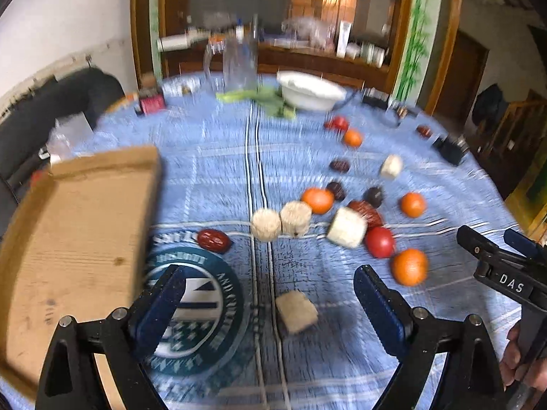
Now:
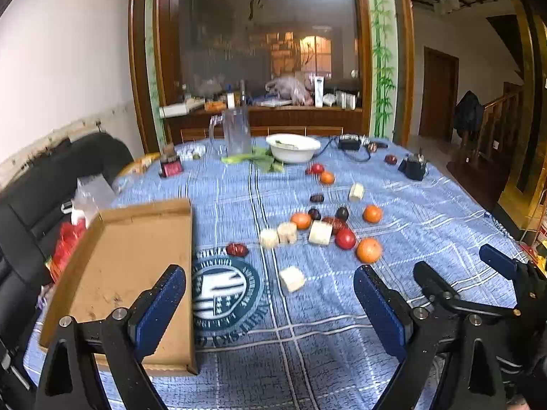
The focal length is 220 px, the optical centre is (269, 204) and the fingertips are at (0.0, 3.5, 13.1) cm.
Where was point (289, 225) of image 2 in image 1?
[300, 209]
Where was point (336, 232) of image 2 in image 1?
[367, 229]
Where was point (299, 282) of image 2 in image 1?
[308, 320]
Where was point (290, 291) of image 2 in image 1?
[291, 332]
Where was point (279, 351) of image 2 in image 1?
out of view
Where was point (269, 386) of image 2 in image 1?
out of view
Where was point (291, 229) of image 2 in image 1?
[303, 216]
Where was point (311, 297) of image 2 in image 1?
[322, 344]
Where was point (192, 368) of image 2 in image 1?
out of view
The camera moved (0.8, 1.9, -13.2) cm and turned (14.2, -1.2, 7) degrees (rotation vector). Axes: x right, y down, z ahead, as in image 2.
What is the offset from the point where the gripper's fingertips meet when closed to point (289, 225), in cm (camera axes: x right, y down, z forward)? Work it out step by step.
Same point in image 1: (300, 209)
Lens distortion: small
Corrected for the turn = (300, 209) rotated by (-14.2, 1.2, -7) degrees = (310, 261)
Shift in y = 261 - 225 = 36 px
Pixels from centre = 261 - 204 = 57 px
Depth = (focal length * move down - pixels from centre * move ahead) / shift = (220 * 1.9 - 57 * (-13.2)) / 36 = (418 - (-752.4)) / 36 = 1170.4 / 36 = 32.5 cm
Right of the camera = (x - centre x) * depth / focal length = (289 - 269) * 32.5 / 220 = 3.0 cm
Down from the camera = (y - centre y) * depth / focal length = (225 - 204) * 32.5 / 220 = 3.1 cm
From the fingertips = (right, down, depth) - fingertips = (3.0, 3.1, 32.5) - (0.0, 3.5, 13.1) = (3.0, -0.4, 19.4) cm
If I closed now, would that point be between the fingertips? no
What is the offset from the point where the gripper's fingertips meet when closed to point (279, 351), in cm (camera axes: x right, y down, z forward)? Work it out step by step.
Same point in image 1: out of view, so can't triangulate
Depth by eye: about 18.6 cm
Right of the camera: about 0.9 cm
Down from the camera: about 14.8 cm
From the fingertips = (right, down, depth) - fingertips = (0.9, 14.8, 18.6) - (0.0, 3.5, 13.1) = (0.9, 11.3, 5.5) cm
If I closed now, would that point be between the fingertips? no
